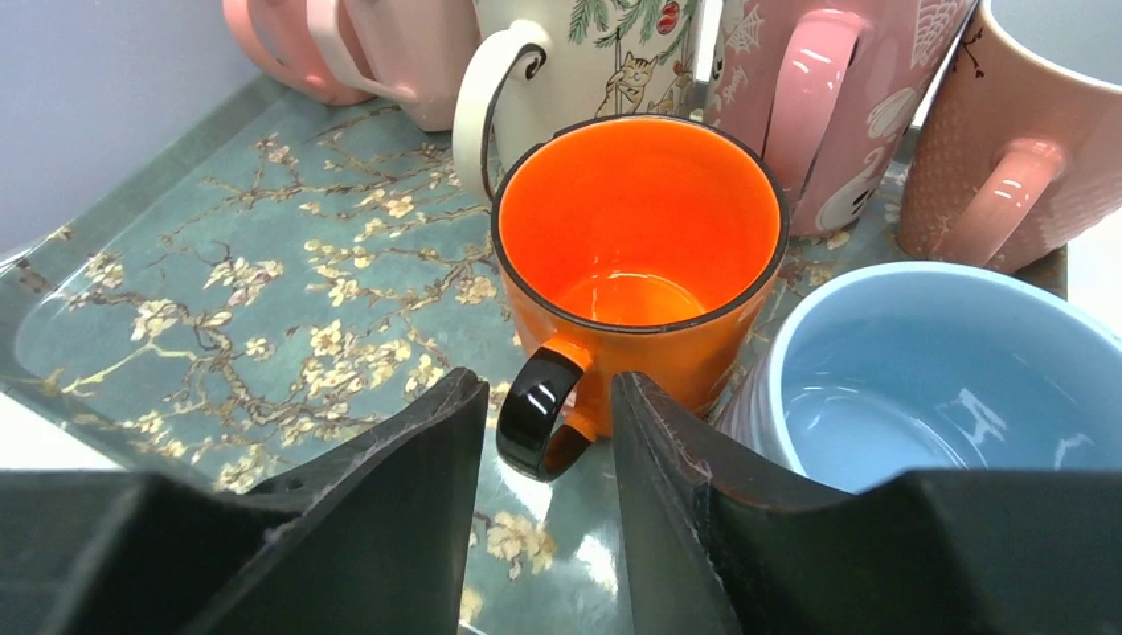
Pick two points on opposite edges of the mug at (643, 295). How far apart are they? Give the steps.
Physical size ≈ 6.9 cm
Edges: (510, 299), (768, 292)
Size in the image = √((768 − 510)² + (299 − 292)²) = 258 px
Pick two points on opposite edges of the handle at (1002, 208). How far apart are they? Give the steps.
Physical size ≈ 1.5 cm
Edges: (979, 190), (1020, 223)
Size in the image = √((1020 − 979)² + (223 − 190)²) = 53 px
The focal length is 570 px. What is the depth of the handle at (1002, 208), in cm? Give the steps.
Distance = focal length × physical size / size in the image = 570 × 1.5 / 53 = 16.1 cm
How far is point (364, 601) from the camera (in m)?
0.07
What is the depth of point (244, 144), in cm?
34.5
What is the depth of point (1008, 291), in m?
0.14
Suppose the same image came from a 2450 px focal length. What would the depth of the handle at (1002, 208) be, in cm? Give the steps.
Distance = focal length × physical size / size in the image = 2450 × 1.5 / 53 = 69.3 cm
